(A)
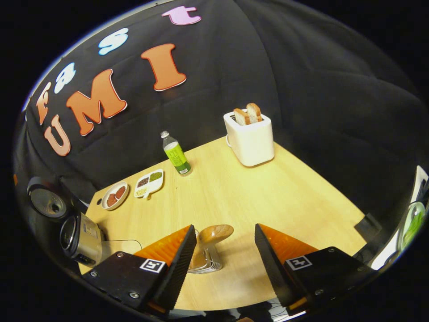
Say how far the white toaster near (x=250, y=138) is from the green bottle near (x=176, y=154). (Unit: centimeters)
27.0 cm
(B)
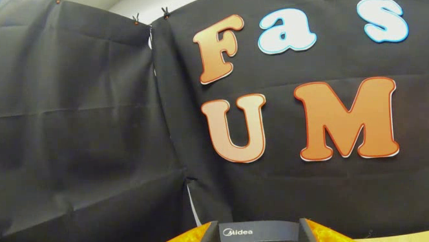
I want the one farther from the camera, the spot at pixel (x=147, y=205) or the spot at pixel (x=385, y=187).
The spot at pixel (x=147, y=205)
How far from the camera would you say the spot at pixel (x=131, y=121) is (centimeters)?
91.5 cm
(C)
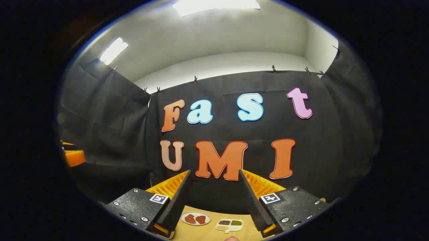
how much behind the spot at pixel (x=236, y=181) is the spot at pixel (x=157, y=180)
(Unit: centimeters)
15.6 cm
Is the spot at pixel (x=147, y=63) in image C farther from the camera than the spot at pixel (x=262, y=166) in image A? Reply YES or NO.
YES
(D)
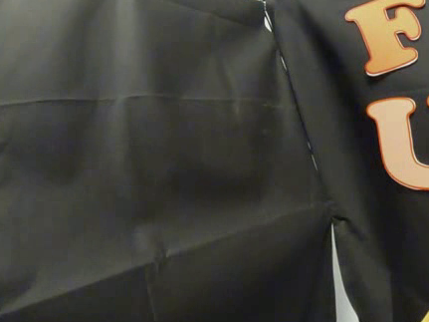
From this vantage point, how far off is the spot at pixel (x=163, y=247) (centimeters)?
60.8 cm
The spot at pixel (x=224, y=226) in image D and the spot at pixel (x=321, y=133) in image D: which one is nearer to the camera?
The spot at pixel (x=224, y=226) in image D
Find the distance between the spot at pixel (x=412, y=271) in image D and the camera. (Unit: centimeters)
79.6 cm
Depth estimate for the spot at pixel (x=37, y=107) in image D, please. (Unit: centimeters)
53.3 cm
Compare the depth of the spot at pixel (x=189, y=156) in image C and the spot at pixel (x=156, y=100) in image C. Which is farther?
The spot at pixel (x=156, y=100) in image C
